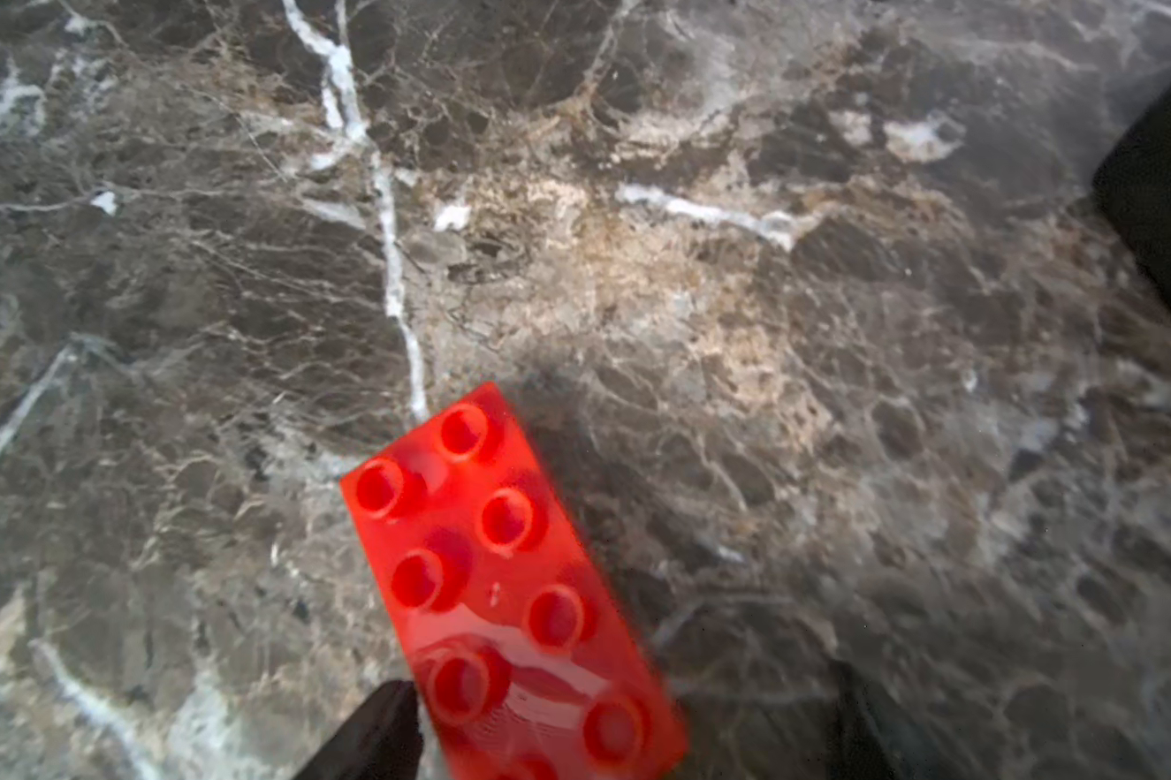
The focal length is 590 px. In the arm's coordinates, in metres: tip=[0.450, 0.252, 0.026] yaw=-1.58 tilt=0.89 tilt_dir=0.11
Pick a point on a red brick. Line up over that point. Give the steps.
Red brick: at (514, 624)
Going straight down, the gripper lands at: (623, 702)
Offset right in the image ~ -0.015 m
Offset up in the image ~ 0.010 m
Image right, in the arm's axes = (cos(yaw), sin(yaw)) = (cos(-1.58), sin(-1.58)) = (-0.009, -1.000)
Image up, in the arm's axes = (-sin(yaw), cos(yaw)) = (1.000, -0.009)
Move = offset right * image right + offset up * image up = -0.015 * (-0.009, -1.000) + 0.010 * (1.000, -0.009) = (0.010, 0.015) m
Target = tip + move = (0.450, 0.252) + (0.010, 0.015) = (0.460, 0.267) m
Length of the move = sqrt(0.010**2 + 0.015**2) = 0.018 m
Already lined up (within 0.02 m)? 0.018 < 0.02, so yes
